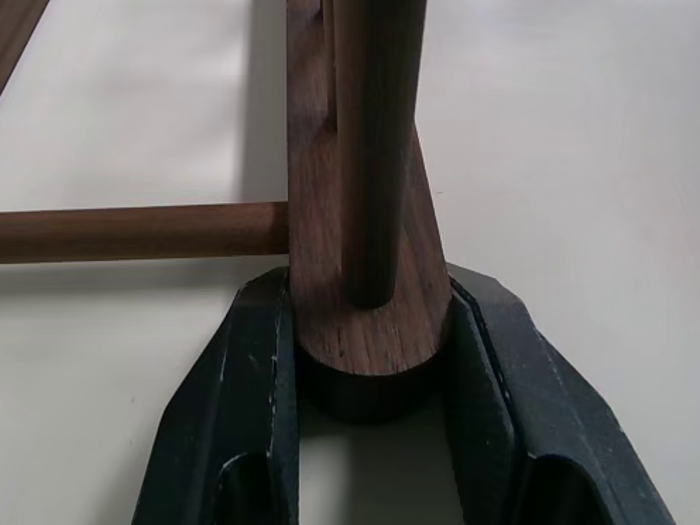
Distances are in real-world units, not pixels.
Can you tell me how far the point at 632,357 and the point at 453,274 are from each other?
3.7 centimetres

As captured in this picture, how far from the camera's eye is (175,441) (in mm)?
62

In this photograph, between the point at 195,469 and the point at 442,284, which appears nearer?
the point at 195,469

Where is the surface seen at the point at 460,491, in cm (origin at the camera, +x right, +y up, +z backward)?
(1.6, -3.3, -8.3)

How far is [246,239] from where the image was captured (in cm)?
9.6

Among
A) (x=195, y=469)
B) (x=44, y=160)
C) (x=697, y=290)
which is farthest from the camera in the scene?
(x=44, y=160)

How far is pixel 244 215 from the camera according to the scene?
0.316 ft

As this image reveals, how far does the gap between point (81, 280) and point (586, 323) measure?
9.5cm

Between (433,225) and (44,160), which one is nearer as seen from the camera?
(433,225)

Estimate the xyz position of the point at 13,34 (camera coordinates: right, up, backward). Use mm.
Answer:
(-96, 65, -149)

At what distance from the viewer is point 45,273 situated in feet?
0.358

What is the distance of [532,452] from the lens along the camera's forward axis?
61 mm

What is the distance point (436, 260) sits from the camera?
86 mm

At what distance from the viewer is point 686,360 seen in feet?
0.323

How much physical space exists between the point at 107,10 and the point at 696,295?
0.573ft

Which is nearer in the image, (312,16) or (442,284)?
(442,284)

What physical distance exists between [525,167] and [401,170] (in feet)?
0.227

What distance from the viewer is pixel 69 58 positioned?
0.153m

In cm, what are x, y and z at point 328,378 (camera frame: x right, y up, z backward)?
(-0.3, -1.6, -7.9)

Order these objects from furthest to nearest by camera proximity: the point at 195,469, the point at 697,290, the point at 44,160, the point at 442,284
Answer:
the point at 44,160, the point at 697,290, the point at 442,284, the point at 195,469

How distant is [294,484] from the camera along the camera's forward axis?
0.238ft
